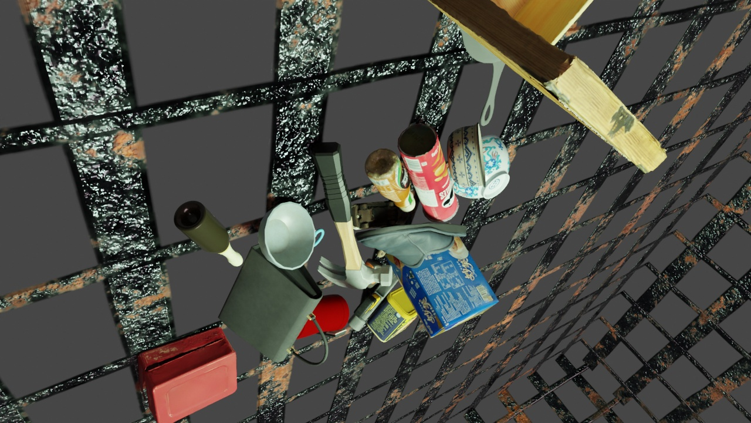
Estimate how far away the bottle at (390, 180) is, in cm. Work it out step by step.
Edge pixels: (374, 150), (410, 211)
True size across the line of sight ~ 12.4 cm
Size in pixels = sqrt((410 - 374)**2 + (211 - 150)**2) = 71 px
Focal length ~ 540 px
Depth = focal length * true size / size in pixels = 540 * 12.4 / 71 = 94.3 cm
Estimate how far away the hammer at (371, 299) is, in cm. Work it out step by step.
Edge pixels: (394, 273), (351, 329)
True size across the line of sight ~ 14.4 cm
Size in pixels = sqrt((394 - 351)**2 + (329 - 273)**2) = 71 px
Depth = focal length * true size / size in pixels = 540 * 14.4 / 71 = 109.5 cm
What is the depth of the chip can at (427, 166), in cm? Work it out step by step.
Edge pixels: (411, 123), (444, 221)
True size across the line of sight ~ 18.6 cm
Size in pixels = sqrt((444 - 411)**2 + (221 - 123)**2) = 103 px
Depth = focal length * true size / size in pixels = 540 * 18.6 / 103 = 97.5 cm
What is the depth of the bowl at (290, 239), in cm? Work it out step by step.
Edge pixels: (289, 201), (289, 270)
True size across the line of sight ~ 10.9 cm
Size in pixels = 270 - 201 = 69 px
Depth = focal length * true size / size in pixels = 540 * 10.9 / 69 = 85.3 cm
